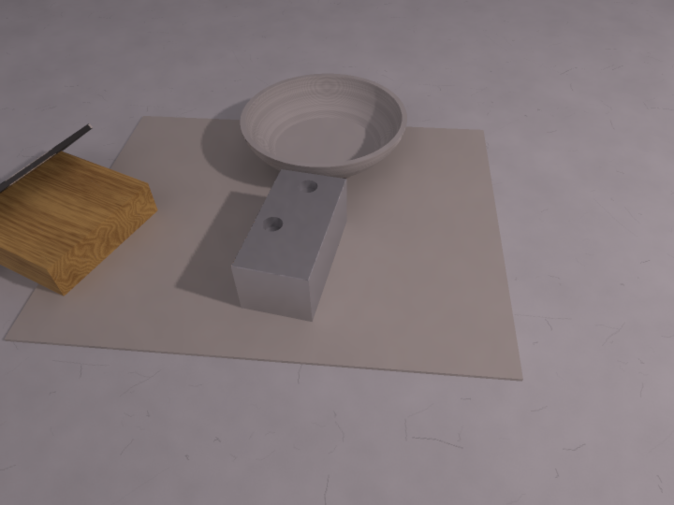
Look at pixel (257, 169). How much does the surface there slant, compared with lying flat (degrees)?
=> 0 degrees
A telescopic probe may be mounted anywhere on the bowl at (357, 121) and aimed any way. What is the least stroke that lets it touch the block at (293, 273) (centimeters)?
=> 1.3 cm
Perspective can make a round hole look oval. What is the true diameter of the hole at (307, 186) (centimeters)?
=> 1.5 cm
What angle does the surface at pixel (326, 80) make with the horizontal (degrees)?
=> 73 degrees
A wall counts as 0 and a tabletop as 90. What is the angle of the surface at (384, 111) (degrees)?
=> 35 degrees
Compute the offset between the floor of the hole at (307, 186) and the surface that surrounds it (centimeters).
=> 0.8 cm
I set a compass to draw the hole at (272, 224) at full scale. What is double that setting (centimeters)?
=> 1.5 cm
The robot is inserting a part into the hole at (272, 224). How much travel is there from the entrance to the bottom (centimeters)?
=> 0.9 cm
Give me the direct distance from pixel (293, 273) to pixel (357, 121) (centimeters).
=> 23.7 cm
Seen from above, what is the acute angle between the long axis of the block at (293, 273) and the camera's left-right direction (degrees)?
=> 76 degrees
